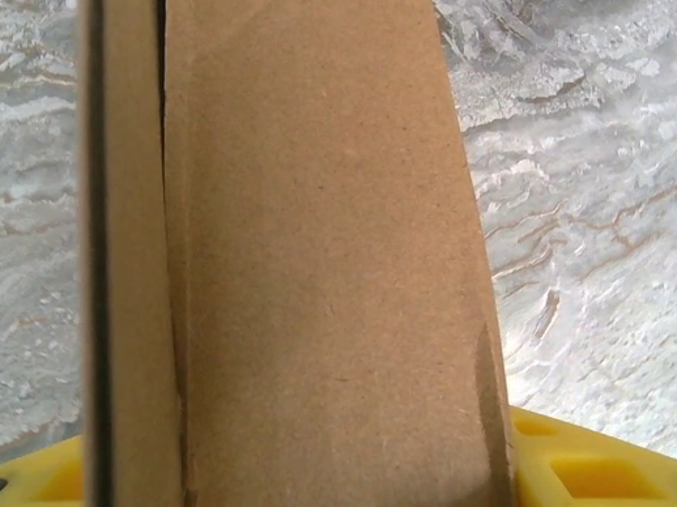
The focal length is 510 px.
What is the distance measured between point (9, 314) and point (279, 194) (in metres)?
0.233

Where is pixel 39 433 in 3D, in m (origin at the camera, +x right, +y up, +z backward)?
(-0.134, -0.081, -0.231)

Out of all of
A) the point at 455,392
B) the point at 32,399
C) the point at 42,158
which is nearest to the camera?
the point at 455,392

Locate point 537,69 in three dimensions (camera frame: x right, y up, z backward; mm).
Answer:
(107, 99, -271)

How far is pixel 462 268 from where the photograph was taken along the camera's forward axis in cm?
7.5

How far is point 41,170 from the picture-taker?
27.0 centimetres

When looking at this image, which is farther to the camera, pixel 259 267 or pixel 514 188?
pixel 514 188

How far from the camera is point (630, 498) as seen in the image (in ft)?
0.214

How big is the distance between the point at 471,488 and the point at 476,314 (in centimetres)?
2.3

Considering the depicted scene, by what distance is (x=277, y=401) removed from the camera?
0.068m

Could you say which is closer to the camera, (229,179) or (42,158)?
(229,179)

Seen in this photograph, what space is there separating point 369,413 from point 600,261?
209 mm

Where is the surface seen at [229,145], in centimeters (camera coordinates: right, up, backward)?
(-1.6, 1.6, -7.5)

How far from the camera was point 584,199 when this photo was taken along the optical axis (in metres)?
0.249

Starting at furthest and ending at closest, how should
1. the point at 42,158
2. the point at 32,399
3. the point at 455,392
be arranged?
the point at 42,158, the point at 32,399, the point at 455,392

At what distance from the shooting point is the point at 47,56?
0.291 meters

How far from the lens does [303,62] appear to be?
80 mm

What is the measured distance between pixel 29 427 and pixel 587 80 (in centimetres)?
32.3

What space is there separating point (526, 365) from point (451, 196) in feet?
0.574

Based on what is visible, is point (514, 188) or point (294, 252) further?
point (514, 188)

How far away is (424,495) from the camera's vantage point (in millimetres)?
67

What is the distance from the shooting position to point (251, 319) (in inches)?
2.76

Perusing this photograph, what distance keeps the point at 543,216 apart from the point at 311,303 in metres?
0.206
